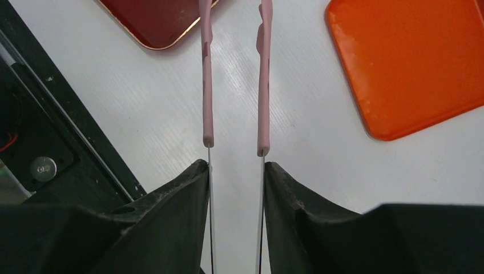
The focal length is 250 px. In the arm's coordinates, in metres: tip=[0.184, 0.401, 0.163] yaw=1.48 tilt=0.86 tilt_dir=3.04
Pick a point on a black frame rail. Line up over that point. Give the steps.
Black frame rail: pixel (34, 142)
Where the gripper would land: (235, 149)
Gap right in the image: about -0.238 m
Gap up in the image: about 0.006 m
Image right, in the arm's axes = (cos(yaw), sin(yaw)) = (cos(1.48), sin(1.48)) = (0.091, 0.996)
Image up, in the arm's axes = (-sin(yaw), cos(yaw)) = (-0.996, 0.091)
Move = gap right * image right + gap up * image up = -0.238 * (0.091, 0.996) + 0.006 * (-0.996, 0.091) = (-0.028, -0.237) m
Goal = tip + move = (0.184, 0.401) + (-0.028, -0.237) = (0.156, 0.164) m
Length of the move = sqrt((-0.028)^2 + (-0.237)^2) = 0.239 m
Lined up before the move (within 0.02 m)? 0.239 >= 0.02, so no
